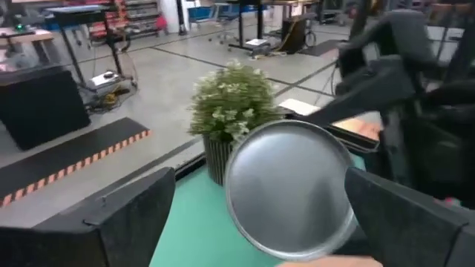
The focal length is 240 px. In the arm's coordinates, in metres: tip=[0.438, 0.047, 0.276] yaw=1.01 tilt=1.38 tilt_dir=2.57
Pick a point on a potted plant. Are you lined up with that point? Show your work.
Potted plant: pixel (233, 107)
Spot straight below the gripper: (260, 200)
Gap right in the picture ≈ -0.020 m
Gap up in the picture ≈ 0.276 m
Picture right, in the arm's axes = (cos(yaw), sin(yaw)) = (cos(1.01), sin(1.01)) = (0.532, 0.847)
Picture up, in the arm's axes = (-sin(yaw), cos(yaw)) = (-0.847, 0.532)
Move = gap right × picture right + gap up × picture up = -0.020 × (0.532, 0.847) + 0.276 × (-0.847, 0.532) = (-0.244, 0.130) m
Target = tip + move = (0.438, 0.047) + (-0.244, 0.130) = (0.194, 0.177) m
Distance to move = √((-0.244)² + 0.130²) = 0.276 m
Lined up (within 0.02 m)? 0.276 ≥ 0.02, so no
